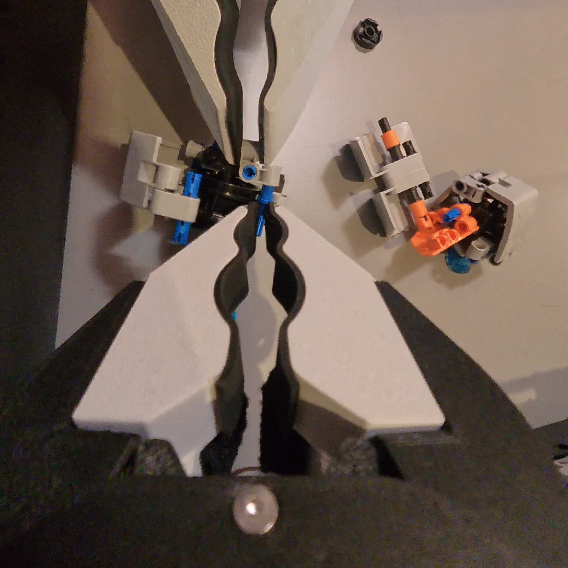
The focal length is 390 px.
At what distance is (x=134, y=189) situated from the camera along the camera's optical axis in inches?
5.15

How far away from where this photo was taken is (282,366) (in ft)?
0.267

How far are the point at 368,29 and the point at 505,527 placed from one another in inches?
9.16

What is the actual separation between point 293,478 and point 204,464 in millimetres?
131

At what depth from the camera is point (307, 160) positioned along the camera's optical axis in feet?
0.639

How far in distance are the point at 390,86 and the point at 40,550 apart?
240mm

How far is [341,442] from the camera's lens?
73 millimetres

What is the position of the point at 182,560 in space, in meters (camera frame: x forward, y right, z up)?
(0.048, -0.012, -0.032)

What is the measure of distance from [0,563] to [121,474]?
0.016 metres

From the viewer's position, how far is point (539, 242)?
0.817 feet

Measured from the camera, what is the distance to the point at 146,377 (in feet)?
0.233

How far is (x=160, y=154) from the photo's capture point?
136 mm

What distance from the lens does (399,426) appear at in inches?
2.67

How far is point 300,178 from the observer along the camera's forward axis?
19.3 centimetres

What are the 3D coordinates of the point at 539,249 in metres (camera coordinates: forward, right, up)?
(0.249, 0.156, 0.024)

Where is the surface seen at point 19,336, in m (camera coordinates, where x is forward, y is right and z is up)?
(0.133, -0.094, -0.017)
